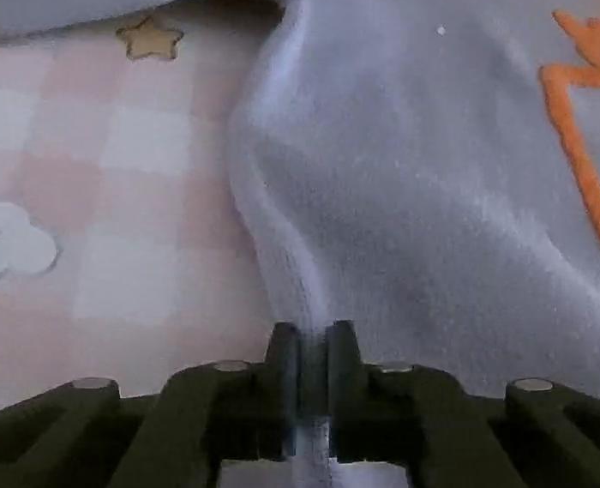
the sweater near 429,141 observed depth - 22 cm
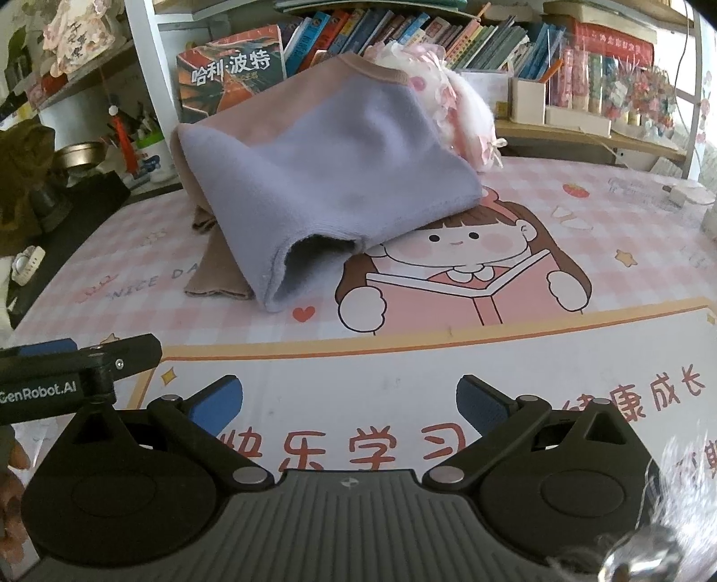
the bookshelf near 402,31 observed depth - 38 cm
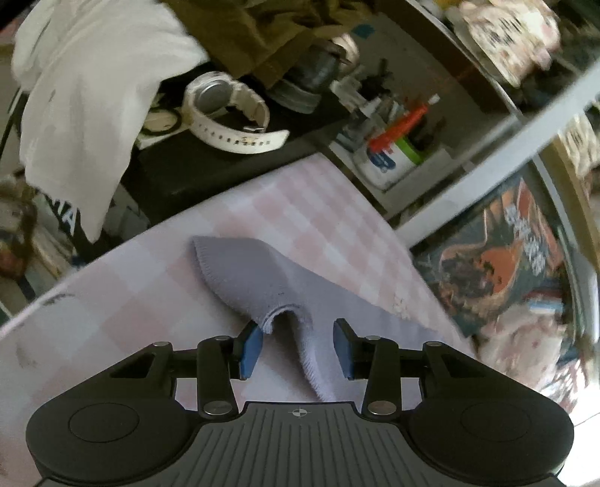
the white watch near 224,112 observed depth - 22 cm
